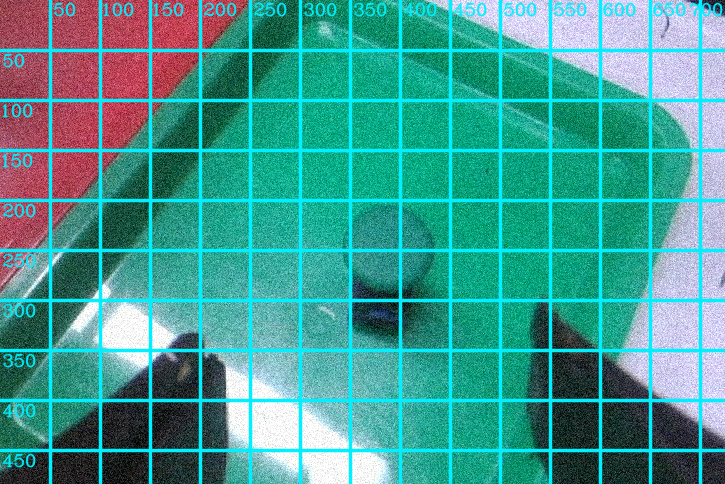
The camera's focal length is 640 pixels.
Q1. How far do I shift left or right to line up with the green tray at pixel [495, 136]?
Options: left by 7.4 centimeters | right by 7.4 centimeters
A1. right by 7.4 centimeters

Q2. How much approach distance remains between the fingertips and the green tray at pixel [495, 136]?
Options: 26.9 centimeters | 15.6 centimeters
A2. 26.9 centimeters

